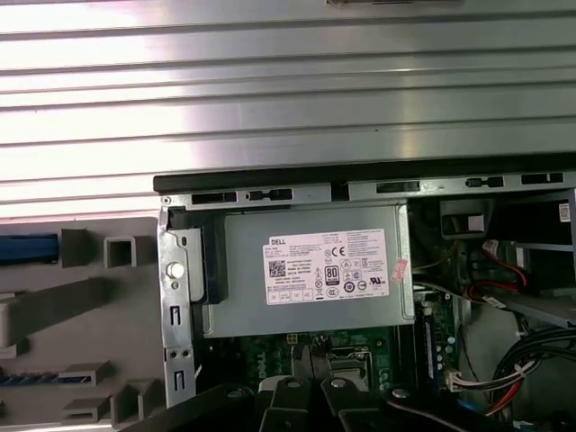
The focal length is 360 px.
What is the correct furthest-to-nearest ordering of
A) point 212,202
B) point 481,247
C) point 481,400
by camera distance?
point 481,400 → point 481,247 → point 212,202

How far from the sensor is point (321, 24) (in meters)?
0.387

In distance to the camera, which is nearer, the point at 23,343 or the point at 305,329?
the point at 305,329

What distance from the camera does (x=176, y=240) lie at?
20.7cm

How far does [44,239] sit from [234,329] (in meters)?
0.215

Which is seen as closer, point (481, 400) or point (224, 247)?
point (224, 247)

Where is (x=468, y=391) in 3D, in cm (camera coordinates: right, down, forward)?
(17.6, 16.8, 34.3)

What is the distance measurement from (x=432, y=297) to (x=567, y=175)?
0.598ft

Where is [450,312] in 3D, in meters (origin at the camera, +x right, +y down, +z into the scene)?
(0.167, 0.096, 0.365)

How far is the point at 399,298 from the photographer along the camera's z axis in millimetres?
223

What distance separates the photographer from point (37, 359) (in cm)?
36.2

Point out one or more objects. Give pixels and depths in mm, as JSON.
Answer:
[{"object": "power supply", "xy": [310, 270], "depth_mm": 222}]

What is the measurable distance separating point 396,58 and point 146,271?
353mm

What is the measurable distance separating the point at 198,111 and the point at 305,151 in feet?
0.404

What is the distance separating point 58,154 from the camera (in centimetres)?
37.8

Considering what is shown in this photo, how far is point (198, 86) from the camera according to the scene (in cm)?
38.3

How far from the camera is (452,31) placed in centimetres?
39.0

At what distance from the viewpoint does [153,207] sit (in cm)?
37.8
